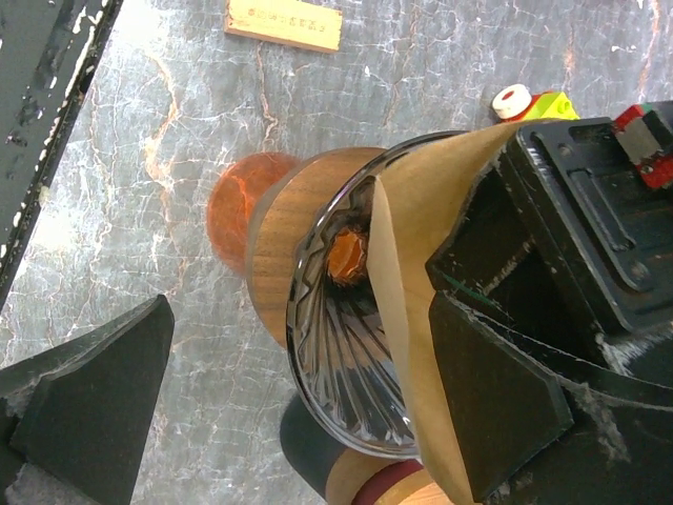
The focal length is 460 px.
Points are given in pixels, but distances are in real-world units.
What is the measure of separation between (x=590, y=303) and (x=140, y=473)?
33.6 centimetres

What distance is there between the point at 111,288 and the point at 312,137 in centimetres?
17.2

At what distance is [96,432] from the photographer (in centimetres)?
9.1

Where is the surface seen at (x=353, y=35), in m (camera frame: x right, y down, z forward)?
(0.012, -0.153, 0.322)

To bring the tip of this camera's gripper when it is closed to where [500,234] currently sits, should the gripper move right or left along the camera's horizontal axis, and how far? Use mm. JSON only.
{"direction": "right", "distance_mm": 58}

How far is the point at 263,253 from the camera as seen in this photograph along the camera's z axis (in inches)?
7.06

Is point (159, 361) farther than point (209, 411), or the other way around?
point (209, 411)

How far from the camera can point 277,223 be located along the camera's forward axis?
17.9 centimetres

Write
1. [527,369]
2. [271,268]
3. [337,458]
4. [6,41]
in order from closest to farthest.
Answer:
[527,369], [271,268], [6,41], [337,458]

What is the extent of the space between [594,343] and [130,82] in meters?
0.275

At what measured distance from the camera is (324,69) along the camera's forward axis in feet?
1.044

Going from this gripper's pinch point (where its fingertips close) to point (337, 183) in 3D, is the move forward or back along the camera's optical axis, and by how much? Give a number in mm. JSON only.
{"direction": "forward", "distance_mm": 36}

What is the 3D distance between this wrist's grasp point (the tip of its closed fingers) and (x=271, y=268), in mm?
37

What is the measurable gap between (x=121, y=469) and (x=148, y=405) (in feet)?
0.067

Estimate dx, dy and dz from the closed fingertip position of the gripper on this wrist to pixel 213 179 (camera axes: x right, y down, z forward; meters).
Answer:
(-0.070, -0.066, 0.152)

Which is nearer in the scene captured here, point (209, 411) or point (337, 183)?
point (337, 183)

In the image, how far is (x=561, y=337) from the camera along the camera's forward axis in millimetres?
120

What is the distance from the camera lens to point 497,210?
13.1 centimetres

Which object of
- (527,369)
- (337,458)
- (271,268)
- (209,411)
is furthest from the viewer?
(209,411)

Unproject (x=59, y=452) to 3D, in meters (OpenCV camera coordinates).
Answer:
(-0.050, 0.036, 0.078)

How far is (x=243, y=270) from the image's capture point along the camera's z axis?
323 mm

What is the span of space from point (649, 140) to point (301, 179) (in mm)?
112

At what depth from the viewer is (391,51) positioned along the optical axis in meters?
0.337

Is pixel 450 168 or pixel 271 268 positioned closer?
pixel 450 168

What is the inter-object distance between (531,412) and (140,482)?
330 mm

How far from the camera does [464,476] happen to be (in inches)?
4.77

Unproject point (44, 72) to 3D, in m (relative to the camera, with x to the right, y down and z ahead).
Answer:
(-0.167, -0.103, 0.247)
